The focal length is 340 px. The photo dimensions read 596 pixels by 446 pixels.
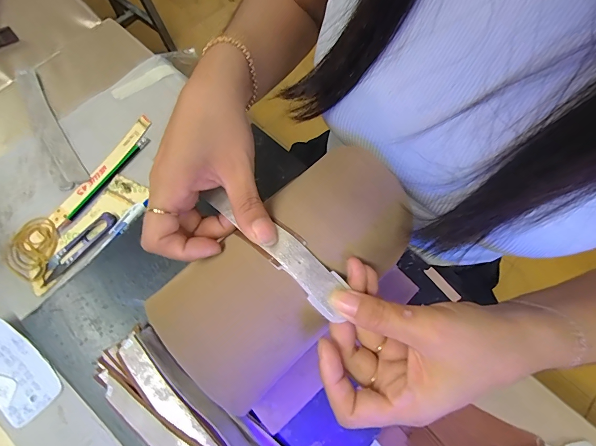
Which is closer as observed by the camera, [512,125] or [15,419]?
[512,125]

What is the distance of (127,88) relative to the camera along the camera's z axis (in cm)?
45.8

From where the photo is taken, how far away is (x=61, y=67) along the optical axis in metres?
0.469

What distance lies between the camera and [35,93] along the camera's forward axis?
1.470 ft

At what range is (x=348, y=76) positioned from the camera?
0.227 meters

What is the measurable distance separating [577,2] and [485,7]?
0.037 m

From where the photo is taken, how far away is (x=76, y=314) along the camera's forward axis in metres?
0.317

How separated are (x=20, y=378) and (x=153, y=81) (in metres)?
0.378

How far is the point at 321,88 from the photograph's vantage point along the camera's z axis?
24.0cm

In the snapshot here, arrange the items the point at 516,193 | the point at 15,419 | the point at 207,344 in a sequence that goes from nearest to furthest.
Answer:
the point at 516,193 → the point at 207,344 → the point at 15,419

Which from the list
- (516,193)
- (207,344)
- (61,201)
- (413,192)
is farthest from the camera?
(61,201)

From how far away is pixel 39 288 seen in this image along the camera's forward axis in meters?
0.365

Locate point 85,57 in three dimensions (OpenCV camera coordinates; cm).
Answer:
(-29.8, -23.2, 48.0)

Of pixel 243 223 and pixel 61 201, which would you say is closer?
pixel 243 223

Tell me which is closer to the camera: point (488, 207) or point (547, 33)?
point (547, 33)

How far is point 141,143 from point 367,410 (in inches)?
15.52

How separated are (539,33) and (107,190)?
0.423 metres

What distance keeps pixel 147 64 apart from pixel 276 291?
41.8cm

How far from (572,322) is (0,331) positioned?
48.3cm

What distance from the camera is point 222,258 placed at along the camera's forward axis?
222 mm

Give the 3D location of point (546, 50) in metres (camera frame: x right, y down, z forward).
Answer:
(0.119, -0.083, 0.164)

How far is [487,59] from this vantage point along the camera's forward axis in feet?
0.594

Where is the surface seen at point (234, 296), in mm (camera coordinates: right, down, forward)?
(-40, 47, 218)
